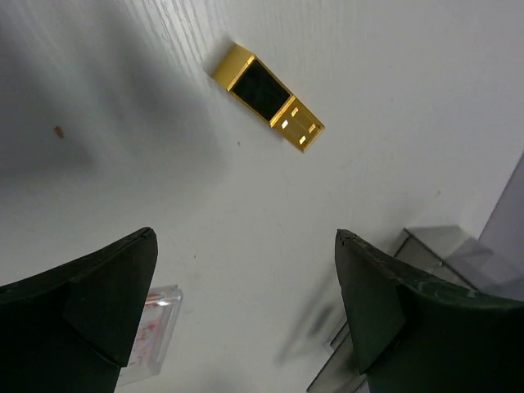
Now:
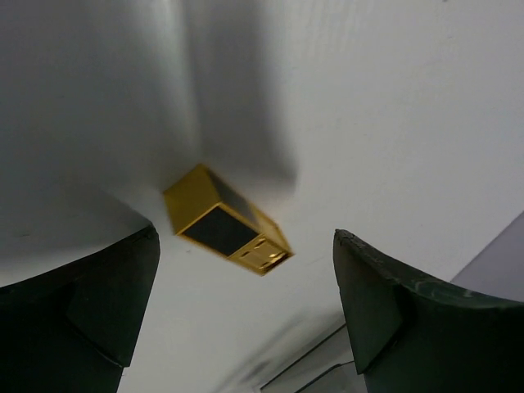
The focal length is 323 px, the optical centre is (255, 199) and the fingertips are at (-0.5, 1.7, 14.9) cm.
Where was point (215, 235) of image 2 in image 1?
[256, 94]
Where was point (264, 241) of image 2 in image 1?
[298, 107]
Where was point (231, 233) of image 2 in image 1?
[268, 94]
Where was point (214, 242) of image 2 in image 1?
[256, 103]
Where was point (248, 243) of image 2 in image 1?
[284, 107]
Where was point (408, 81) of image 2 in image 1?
out of view
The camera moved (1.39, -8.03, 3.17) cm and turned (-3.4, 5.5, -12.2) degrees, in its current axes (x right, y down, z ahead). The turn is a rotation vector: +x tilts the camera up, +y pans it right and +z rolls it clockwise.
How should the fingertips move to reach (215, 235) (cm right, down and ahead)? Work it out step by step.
In image 1: (256, 94)
Lens distortion: small
Corrected for the turn = (256, 94) rotated by (3.4, -5.5, 12.2) degrees = (250, 72)
Disparity in y = 72 - 235 = -163 px
Pixels from centre = 72 - 199 = -127 px
Depth = (focal length * move down - pixels from centre * move ahead) / disparity = (323 * (-8.03) - (-127) * 3.17) / (-163) = (-2593.69 - (-402.59)) / (-163) = -2191.1 / (-163) = 13.4 cm
Right of the camera = (x - centre x) * depth / focal length = (215 - 255) * 13.4 / 323 = -1.7 cm
Down from the camera = (y - centre y) * depth / focal length = (235 - 199) * 13.4 / 323 = 1.5 cm
Offset = (right, down, depth) - fingertips = (-1.7, 1.5, 13.4) - (-0.5, 1.7, 14.9) = (-1.2, -0.2, -1.5) cm
Between the fingers? maybe
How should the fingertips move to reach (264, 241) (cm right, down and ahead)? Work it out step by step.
In image 1: (298, 107)
Lens distortion: small
Corrected for the turn = (298, 107) rotated by (3.4, -5.5, 12.2) degrees = (288, 95)
Disparity in y = 95 - 241 = -146 px
Pixels from centre = 95 - 199 = -104 px
Depth = (focal length * move down - pixels from centre * move ahead) / disparity = (323 * (-8.03) - (-104) * 3.17) / (-146) = (-2593.69 - (-329.68)) / (-146) = -2264.01 / (-146) = 15.5 cm
Right of the camera = (x - centre x) * depth / focal length = (264 - 255) * 15.5 / 323 = 0.4 cm
Down from the camera = (y - centre y) * depth / focal length = (241 - 199) * 15.5 / 323 = 2.0 cm
Offset = (right, down, depth) - fingertips = (0.4, 2.0, 15.5) - (-0.5, 1.7, 14.9) = (0.9, 0.3, 0.6) cm
Between the fingers? yes
